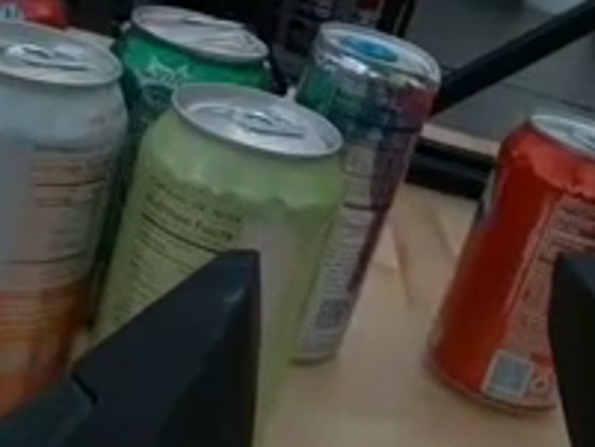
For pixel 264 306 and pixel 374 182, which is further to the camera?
pixel 374 182

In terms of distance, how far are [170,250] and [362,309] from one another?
208 mm

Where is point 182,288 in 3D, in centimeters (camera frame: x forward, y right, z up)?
(9.5, -1.1, -0.6)

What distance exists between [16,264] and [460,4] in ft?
14.372

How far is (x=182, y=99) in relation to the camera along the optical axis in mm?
289

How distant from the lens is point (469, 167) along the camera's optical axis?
786mm

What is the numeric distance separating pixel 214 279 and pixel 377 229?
30.0 cm

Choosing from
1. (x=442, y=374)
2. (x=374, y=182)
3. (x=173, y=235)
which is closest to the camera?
(x=173, y=235)

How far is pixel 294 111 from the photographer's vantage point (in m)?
0.309

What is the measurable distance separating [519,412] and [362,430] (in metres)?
0.086

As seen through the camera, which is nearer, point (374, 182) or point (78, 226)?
point (78, 226)

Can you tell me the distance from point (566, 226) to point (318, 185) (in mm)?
137

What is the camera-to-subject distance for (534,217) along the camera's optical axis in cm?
38.3

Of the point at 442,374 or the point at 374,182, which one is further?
the point at 442,374

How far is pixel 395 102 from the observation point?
0.363 metres

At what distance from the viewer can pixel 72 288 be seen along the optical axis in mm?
309

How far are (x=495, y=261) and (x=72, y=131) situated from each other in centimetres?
19.5

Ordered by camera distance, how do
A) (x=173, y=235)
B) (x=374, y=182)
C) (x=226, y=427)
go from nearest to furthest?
(x=226, y=427) < (x=173, y=235) < (x=374, y=182)

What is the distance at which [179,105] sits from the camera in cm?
28.5

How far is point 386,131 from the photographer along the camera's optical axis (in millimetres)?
367

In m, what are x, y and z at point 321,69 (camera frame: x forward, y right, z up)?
(0.364, 0.009, 0.059)

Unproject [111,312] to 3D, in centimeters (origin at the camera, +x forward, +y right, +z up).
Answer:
(29.9, -5.7, -2.7)

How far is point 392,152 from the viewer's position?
37.4 cm
